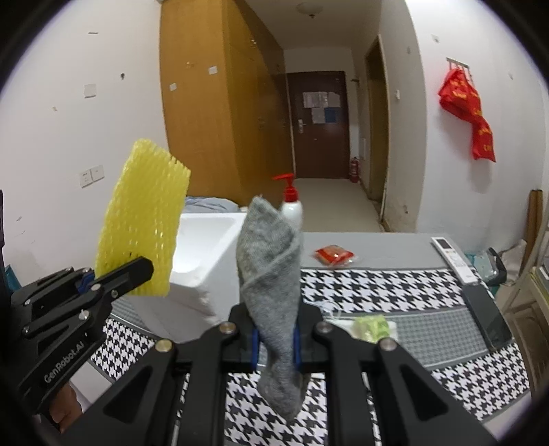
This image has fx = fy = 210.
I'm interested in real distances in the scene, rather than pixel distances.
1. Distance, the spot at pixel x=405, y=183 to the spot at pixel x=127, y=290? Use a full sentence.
Going straight from the spot at pixel x=405, y=183 to the spot at pixel x=127, y=290 covers 175.5 cm.
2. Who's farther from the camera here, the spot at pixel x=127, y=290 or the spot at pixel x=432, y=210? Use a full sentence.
In this photo, of the spot at pixel x=127, y=290 and the spot at pixel x=432, y=210, the more distant one is the spot at pixel x=432, y=210.
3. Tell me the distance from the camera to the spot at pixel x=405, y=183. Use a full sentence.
The spot at pixel x=405, y=183 lies at roughly 139.1 cm from the camera.
